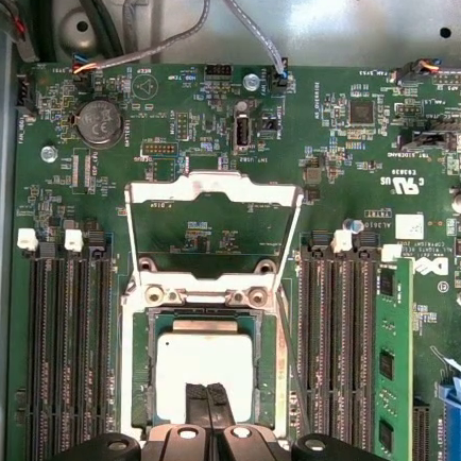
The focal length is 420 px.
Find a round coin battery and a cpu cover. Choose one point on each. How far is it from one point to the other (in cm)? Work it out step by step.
Round coin battery: pixel (100, 122), depth ≈ 19.1 cm
Cpu cover: pixel (209, 185), depth ≈ 14.2 cm
Difference across the image ≈ 5.7 cm
Depth difference = 19.1 - 14.2 = 4.9 cm
Total distance = √(difference across the image² + depth difference²) = √(5.7² + 4.9²) = 7.5 cm
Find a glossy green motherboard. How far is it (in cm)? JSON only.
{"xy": [342, 176], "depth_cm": 19.5}
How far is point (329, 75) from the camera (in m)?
0.197
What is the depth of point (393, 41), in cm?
21.1
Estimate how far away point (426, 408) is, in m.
0.181
